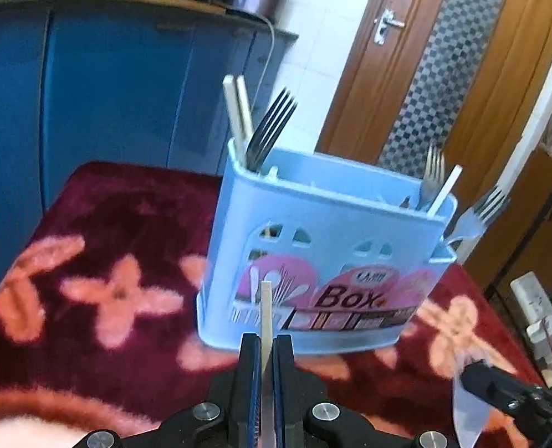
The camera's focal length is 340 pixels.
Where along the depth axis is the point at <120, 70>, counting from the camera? Its depth is about 644 millimetres.
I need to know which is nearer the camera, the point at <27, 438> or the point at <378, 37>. The point at <27, 438> sits closer.
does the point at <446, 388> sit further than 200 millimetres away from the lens yep
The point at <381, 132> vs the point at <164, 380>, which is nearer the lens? The point at <164, 380>, it seems.
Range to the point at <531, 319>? It's 434 millimetres away.
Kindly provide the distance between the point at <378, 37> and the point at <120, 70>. They're about 1131 millimetres apart.
